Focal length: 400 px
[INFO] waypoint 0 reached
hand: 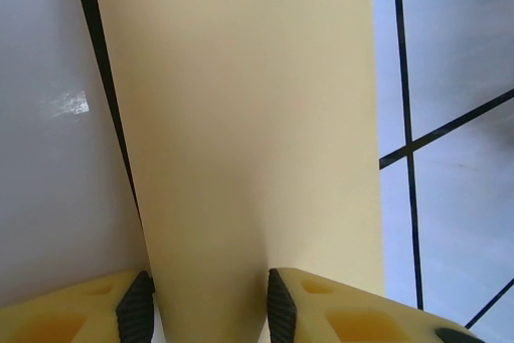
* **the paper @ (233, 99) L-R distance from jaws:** 6 mm right.
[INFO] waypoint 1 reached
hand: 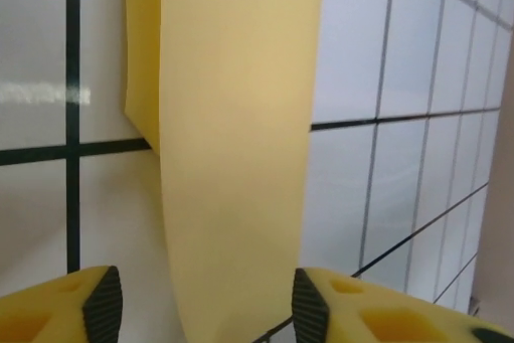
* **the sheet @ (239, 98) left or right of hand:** Right.
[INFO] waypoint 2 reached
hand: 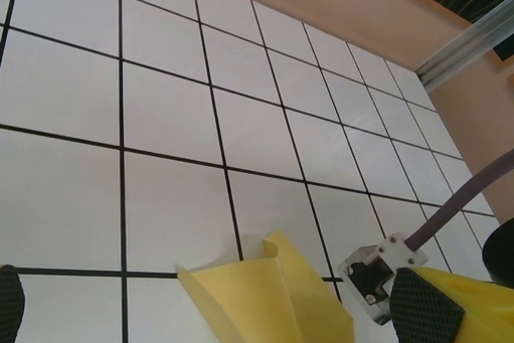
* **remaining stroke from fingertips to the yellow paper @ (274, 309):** 147 mm.
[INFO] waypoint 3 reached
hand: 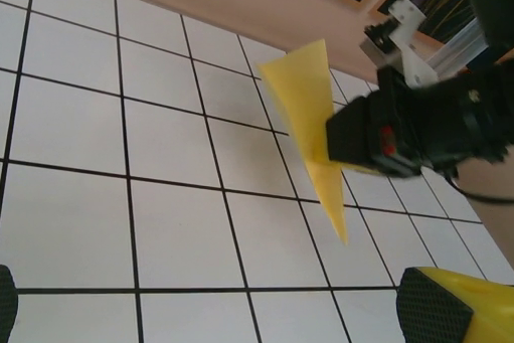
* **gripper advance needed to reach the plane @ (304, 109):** 270 mm.
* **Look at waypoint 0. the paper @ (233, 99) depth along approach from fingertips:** 22 mm.
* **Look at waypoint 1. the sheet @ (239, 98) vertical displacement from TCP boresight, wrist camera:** 20 mm up.
